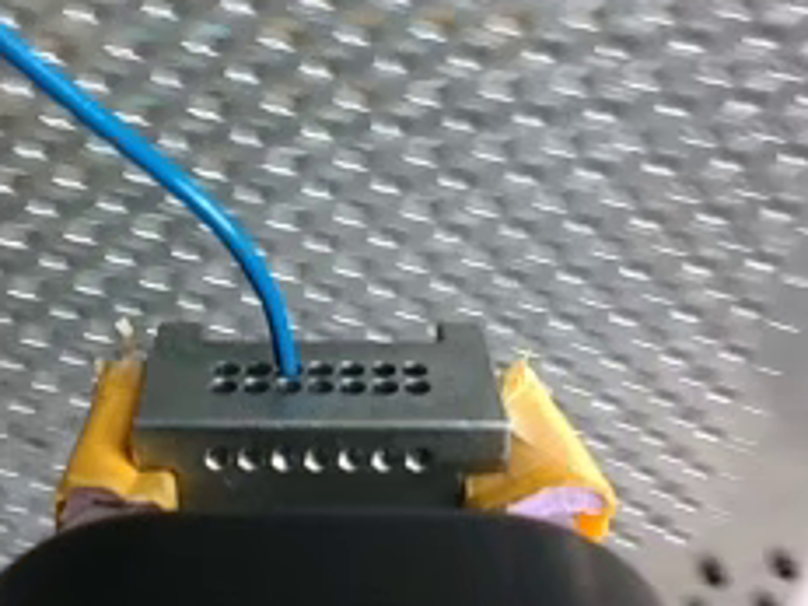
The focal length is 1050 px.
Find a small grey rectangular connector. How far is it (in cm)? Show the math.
Position in the image: (369, 432)
Edges: (138, 418), (505, 418)
Span in pixels = 505 - 138 = 367 px
Physical span ≈ 4.4 cm
Distance = focal length · physical span / span in pixels = 1050 · 4.4 / 367 = 12.6 cm
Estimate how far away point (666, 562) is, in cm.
43.3
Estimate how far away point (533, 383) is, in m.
0.14
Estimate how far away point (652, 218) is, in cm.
32.4
